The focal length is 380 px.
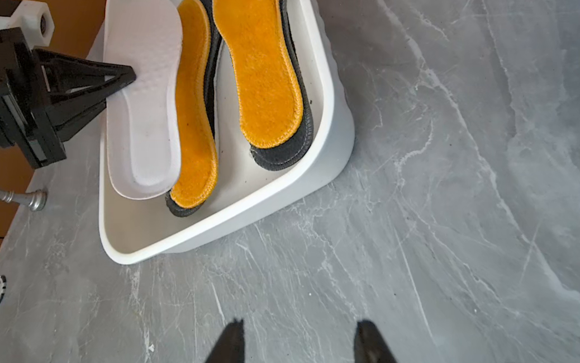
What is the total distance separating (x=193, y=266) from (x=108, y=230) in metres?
0.082

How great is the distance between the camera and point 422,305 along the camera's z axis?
254mm

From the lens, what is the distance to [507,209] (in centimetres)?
23.5

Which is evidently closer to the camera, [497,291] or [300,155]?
[497,291]

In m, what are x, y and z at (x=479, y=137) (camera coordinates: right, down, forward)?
(0.128, -0.029, 0.249)

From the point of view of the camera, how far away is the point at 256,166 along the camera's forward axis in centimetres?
35.4

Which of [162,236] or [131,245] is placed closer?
[131,245]

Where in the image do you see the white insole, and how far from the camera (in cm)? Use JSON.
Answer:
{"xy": [147, 90], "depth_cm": 34.2}

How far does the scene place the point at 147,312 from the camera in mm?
401

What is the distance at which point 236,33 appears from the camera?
0.361 m

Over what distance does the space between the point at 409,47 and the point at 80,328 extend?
0.454m

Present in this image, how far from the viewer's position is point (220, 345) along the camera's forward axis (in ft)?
0.295

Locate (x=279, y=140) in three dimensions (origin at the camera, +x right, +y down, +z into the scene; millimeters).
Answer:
(-8, -34, 310)

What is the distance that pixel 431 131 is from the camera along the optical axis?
0.878 ft

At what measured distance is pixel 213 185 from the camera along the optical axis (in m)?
0.347

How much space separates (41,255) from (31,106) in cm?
33.5

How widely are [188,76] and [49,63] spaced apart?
12.2cm

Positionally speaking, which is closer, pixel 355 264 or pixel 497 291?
pixel 497 291
